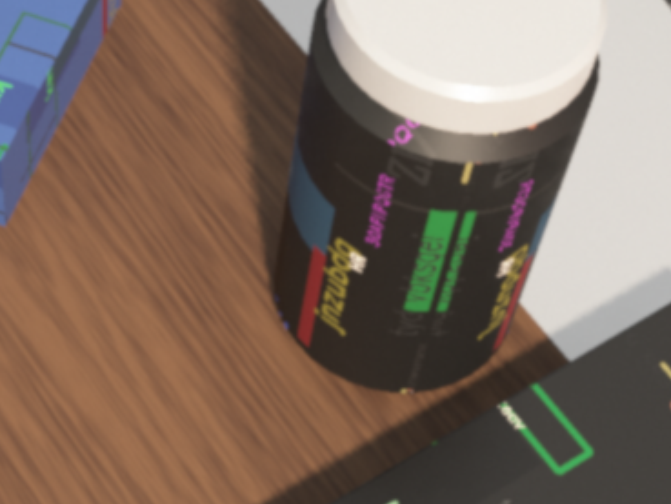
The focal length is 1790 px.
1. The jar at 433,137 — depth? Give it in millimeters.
390 mm
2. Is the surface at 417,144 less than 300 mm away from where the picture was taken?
no
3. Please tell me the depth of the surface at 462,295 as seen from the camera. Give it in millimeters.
437 mm
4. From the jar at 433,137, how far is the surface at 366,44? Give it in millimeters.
26 mm
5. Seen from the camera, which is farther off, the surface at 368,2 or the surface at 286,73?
the surface at 286,73
